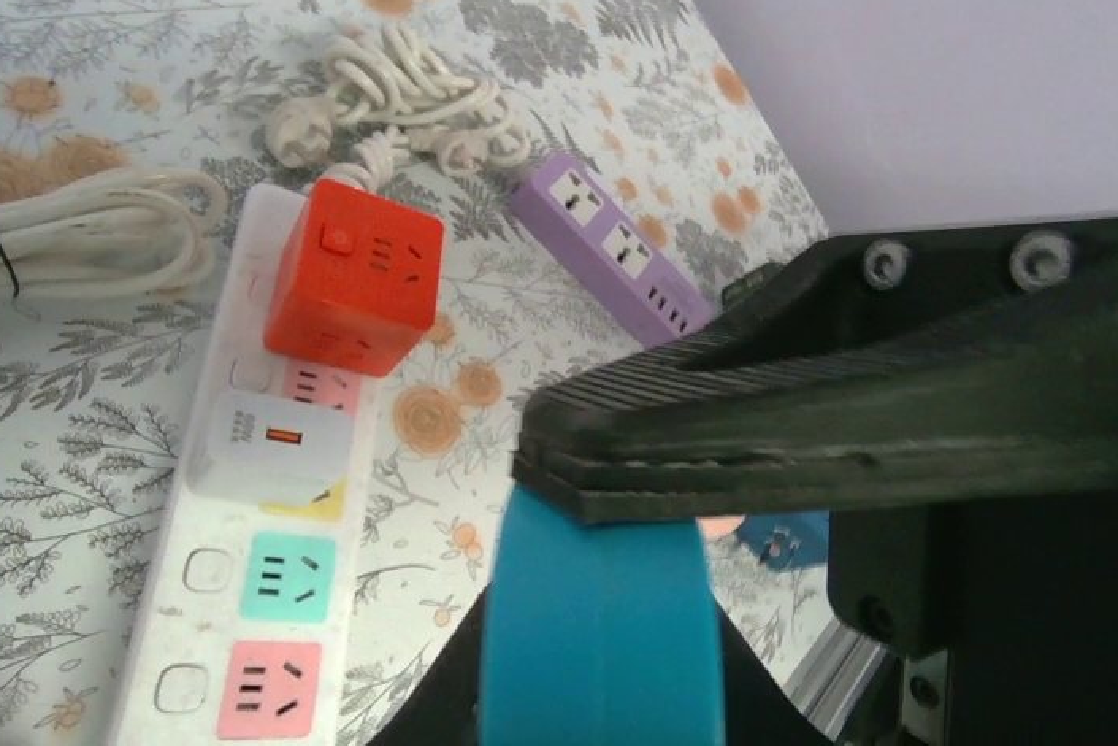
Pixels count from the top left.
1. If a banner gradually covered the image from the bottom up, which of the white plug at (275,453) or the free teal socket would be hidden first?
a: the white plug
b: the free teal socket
b: the free teal socket
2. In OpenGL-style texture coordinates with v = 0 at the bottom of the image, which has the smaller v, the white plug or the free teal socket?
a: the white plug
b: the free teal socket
b: the free teal socket
